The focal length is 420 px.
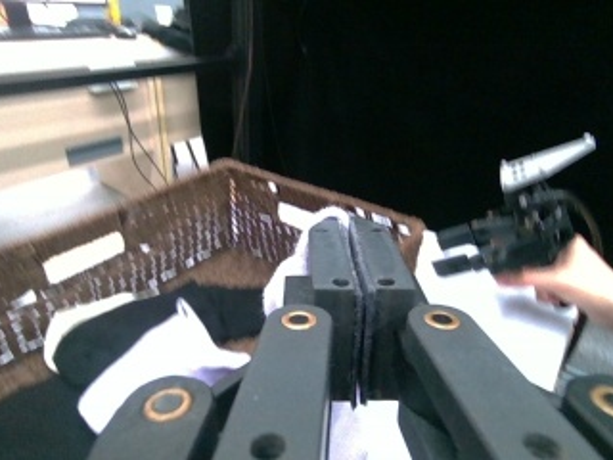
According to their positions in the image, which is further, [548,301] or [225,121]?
[225,121]

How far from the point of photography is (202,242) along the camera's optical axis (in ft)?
1.67

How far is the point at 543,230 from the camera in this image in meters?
0.40

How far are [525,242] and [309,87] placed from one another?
1375 mm

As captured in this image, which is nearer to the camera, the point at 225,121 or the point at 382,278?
the point at 382,278

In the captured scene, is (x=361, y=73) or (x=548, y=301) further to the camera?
(x=361, y=73)

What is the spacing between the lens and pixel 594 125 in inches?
41.10

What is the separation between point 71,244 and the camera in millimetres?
378

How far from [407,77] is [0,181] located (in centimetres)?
136.7

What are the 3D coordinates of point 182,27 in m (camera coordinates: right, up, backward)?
(-0.482, 0.788, -1.598)

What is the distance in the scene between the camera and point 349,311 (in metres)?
0.08

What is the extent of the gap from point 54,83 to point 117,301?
101.9 cm

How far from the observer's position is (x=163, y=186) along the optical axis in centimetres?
44.8

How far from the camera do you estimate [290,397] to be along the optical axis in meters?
0.06

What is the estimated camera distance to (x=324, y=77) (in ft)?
5.16

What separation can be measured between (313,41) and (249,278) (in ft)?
4.33

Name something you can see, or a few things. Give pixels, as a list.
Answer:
- pale cloth (292, 269)

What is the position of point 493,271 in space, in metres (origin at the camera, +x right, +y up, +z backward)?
(0.184, -0.041, -0.411)
